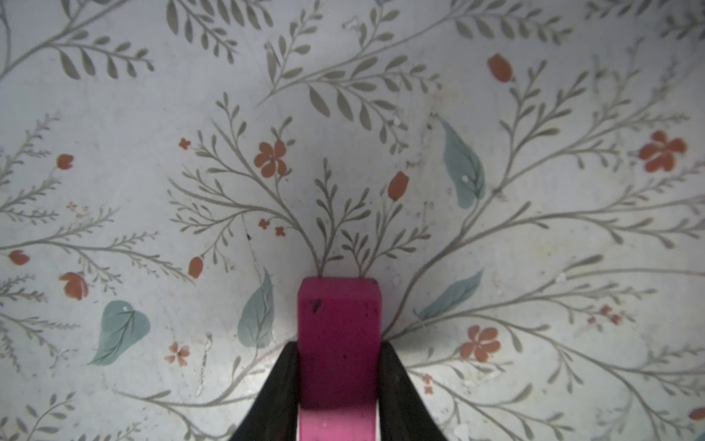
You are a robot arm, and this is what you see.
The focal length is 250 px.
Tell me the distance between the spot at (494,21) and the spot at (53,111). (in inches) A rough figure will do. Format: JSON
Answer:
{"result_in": 6}
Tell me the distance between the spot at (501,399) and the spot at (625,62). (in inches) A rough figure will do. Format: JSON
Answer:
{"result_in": 5}
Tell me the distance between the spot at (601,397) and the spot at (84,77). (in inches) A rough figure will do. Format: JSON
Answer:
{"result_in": 9}
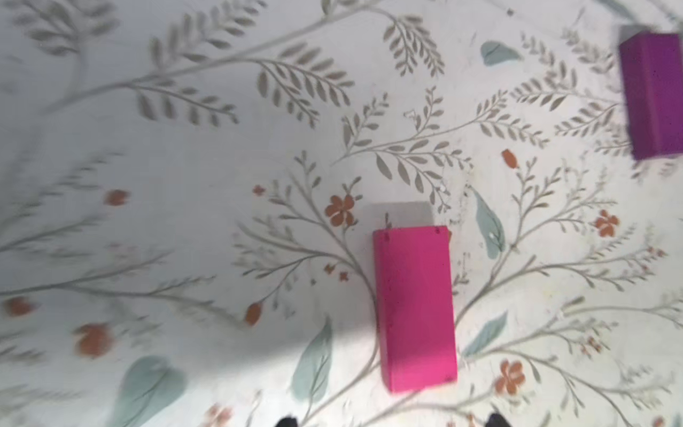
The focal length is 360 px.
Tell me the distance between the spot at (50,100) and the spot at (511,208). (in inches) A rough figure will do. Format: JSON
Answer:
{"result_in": 7}
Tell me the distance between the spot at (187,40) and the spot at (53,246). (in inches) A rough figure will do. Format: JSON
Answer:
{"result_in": 3}
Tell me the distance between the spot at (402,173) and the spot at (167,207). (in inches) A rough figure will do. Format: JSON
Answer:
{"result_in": 4}
